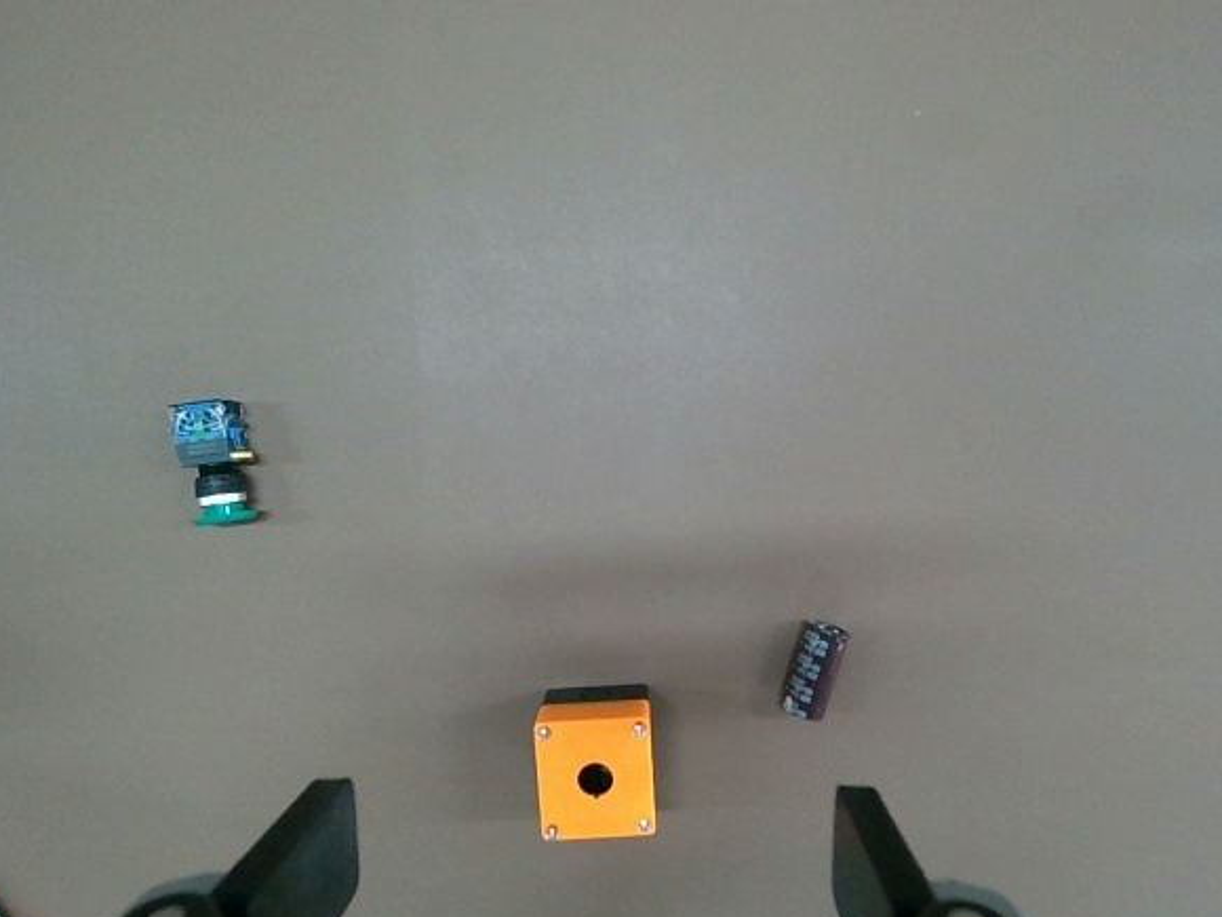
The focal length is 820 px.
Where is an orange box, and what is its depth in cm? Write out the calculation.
Pixel: (593, 732)
Endpoints: (590, 689), (598, 838)
Span in pixels = sqrt((598 - 590)**2 + (838 - 689)**2) = 149 px
Actual span ~ 9.4 cm
Depth = focal length * actual span / span in pixels = 820 * 9.4 / 149 = 51.7 cm
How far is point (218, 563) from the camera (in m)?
0.546
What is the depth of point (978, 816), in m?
0.583
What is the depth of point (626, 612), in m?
0.557
